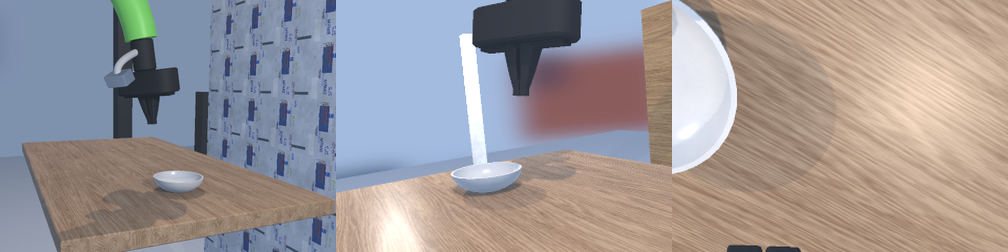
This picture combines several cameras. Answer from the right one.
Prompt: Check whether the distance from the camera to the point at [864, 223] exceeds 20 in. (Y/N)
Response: N.

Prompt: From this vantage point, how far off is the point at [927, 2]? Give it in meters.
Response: Roughly 0.205 m from the viewpoint.

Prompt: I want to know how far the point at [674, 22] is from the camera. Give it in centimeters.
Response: 19.2 cm or so.

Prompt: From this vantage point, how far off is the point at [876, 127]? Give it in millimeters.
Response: Looks like 233 mm.

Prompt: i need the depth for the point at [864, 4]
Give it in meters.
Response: That's 0.203 m.

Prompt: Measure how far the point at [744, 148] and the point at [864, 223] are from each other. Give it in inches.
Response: Estimated: 3.6 in.

